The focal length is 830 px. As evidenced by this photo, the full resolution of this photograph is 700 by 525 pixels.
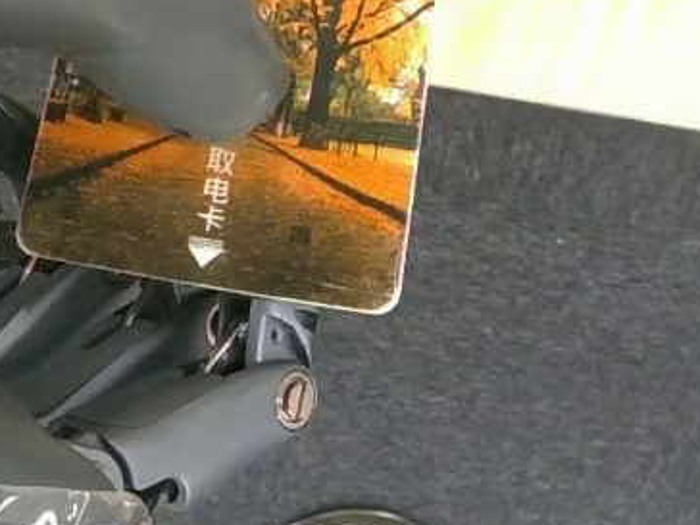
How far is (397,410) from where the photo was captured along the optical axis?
42.08 inches

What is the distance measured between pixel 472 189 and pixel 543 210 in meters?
0.089

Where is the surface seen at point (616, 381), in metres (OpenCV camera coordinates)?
(0.330, 0.149, 1.100)

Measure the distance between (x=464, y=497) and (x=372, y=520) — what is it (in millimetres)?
128

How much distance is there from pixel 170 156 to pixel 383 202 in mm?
33

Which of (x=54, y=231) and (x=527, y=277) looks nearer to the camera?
(x=54, y=231)

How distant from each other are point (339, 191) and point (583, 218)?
90.2 cm

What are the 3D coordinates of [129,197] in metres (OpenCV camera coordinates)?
(-0.033, -0.010, 0.122)

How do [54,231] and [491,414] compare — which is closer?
[54,231]

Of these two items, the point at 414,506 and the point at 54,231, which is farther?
the point at 414,506

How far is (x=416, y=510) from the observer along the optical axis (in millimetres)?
1151

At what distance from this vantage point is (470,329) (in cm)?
103.0

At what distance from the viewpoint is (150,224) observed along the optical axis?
0.122m

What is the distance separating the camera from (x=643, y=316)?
106.1cm

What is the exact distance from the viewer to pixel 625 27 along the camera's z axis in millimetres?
211

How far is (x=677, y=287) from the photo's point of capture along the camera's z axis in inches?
41.34

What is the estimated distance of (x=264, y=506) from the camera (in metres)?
1.107

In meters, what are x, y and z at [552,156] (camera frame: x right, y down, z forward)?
(0.221, -0.118, 0.948)

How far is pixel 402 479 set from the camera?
1.121 m

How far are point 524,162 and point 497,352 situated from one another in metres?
0.246

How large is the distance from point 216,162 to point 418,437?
3.293 ft
